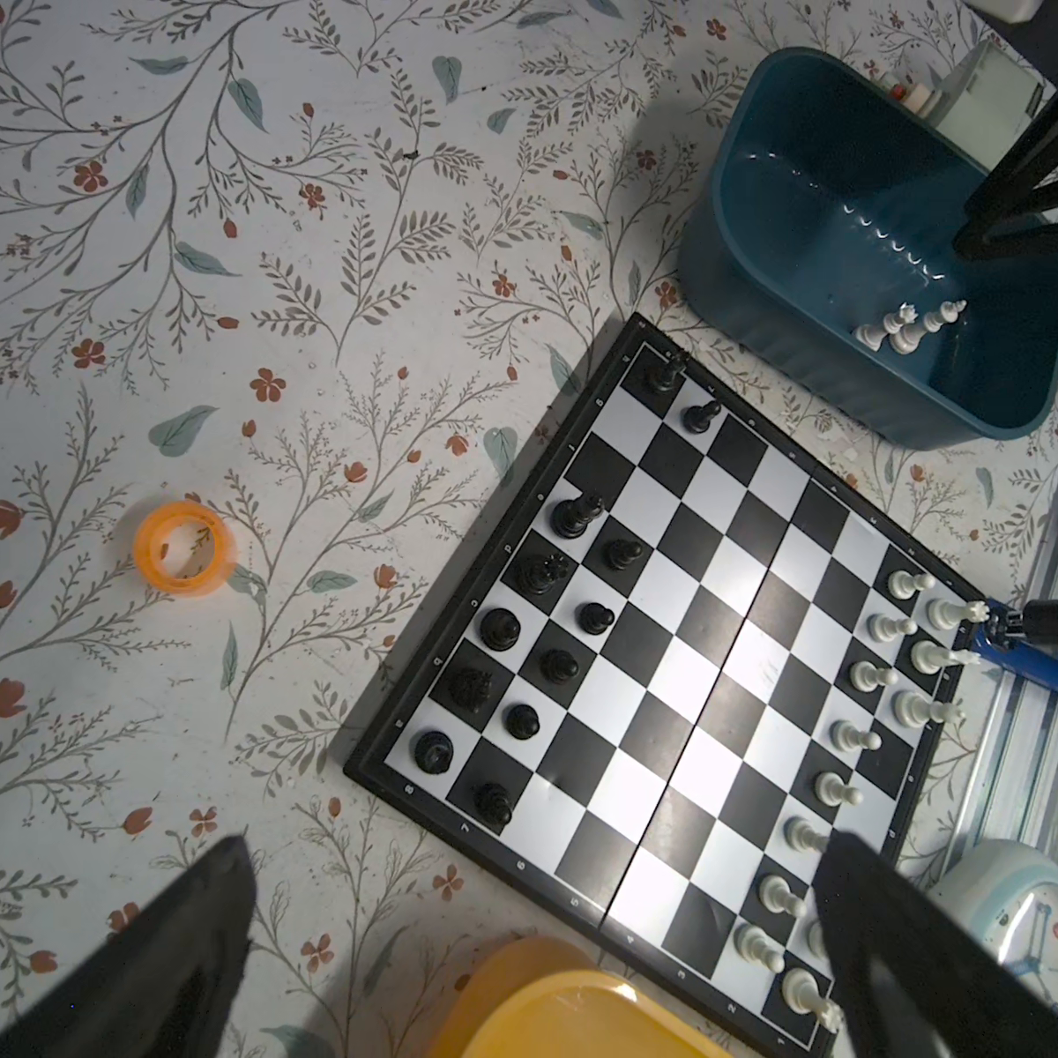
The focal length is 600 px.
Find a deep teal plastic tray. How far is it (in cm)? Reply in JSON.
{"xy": [825, 222], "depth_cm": 41.8}
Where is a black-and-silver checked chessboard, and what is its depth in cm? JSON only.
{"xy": [666, 769], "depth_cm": 30.7}
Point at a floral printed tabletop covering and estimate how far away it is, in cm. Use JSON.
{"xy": [114, 255], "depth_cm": 29.8}
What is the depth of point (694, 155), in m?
0.40
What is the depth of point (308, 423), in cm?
30.8
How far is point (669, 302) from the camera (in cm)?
37.8
